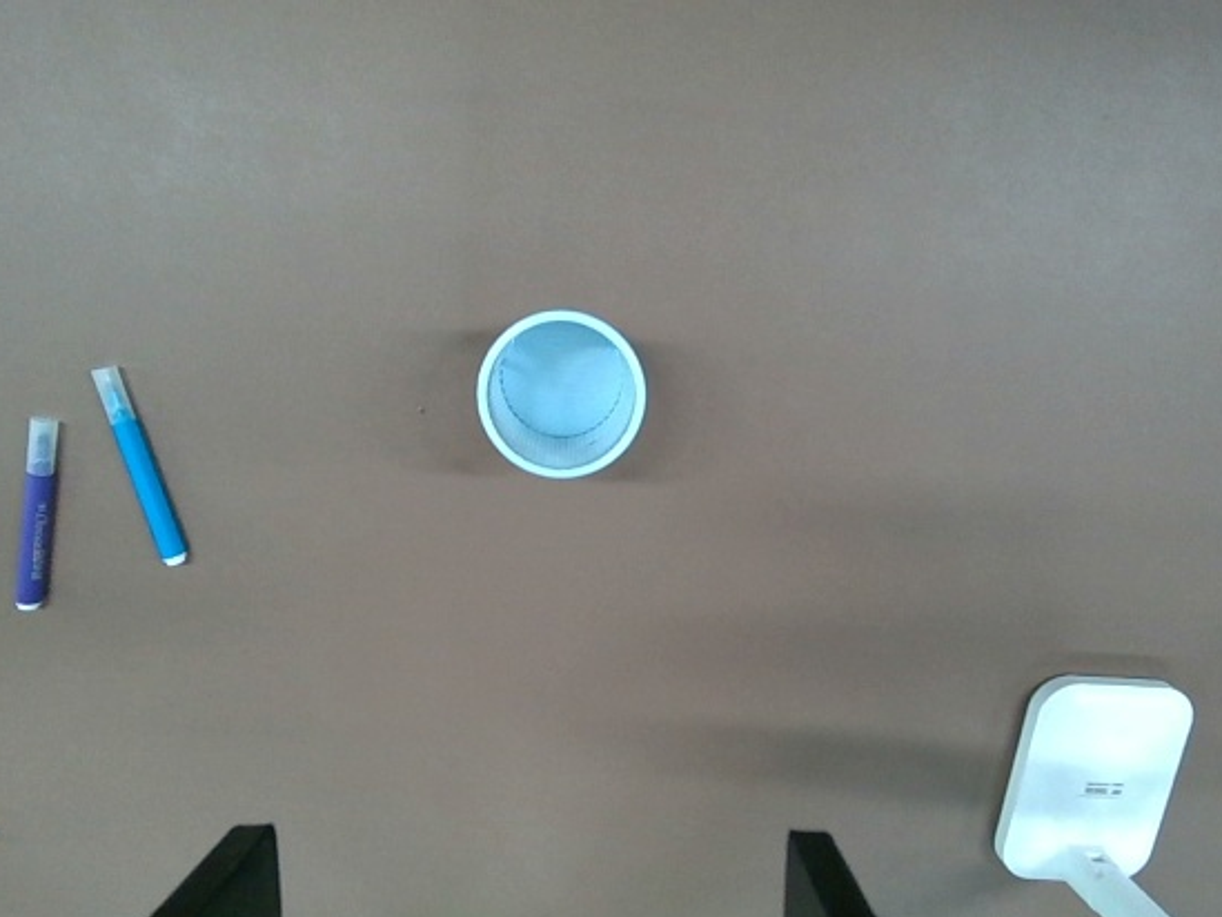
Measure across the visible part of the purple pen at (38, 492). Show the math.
Real size ≈ 13.0 cm
Opposite edges: (29, 609), (45, 418)
Size in the image = √((45 − 29)² + (609 − 418)²) = 192 px
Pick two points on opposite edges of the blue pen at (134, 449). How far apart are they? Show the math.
Real size ≈ 13.3 cm
Opposite edges: (104, 369), (178, 565)
Size in the image = √((178 − 104)² + (565 − 369)²) = 210 px
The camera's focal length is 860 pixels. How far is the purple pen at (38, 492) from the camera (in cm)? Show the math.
Depth = focal length × real size ÷ size in the image = 860 × 13.0 ÷ 192 = 58.2 cm
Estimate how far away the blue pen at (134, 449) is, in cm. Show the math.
Depth = focal length × real size ÷ size in the image = 860 × 13.3 ÷ 210 = 54.5 cm
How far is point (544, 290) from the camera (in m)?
0.539
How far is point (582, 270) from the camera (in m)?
0.537
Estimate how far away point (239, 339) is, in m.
0.540
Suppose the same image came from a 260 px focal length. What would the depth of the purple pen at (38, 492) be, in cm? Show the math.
Depth = focal length × real size ÷ size in the image = 260 × 13.0 ÷ 192 = 17.6 cm
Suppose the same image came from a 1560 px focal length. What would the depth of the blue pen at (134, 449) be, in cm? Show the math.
Depth = focal length × real size ÷ size in the image = 1560 × 13.3 ÷ 210 = 98.8 cm
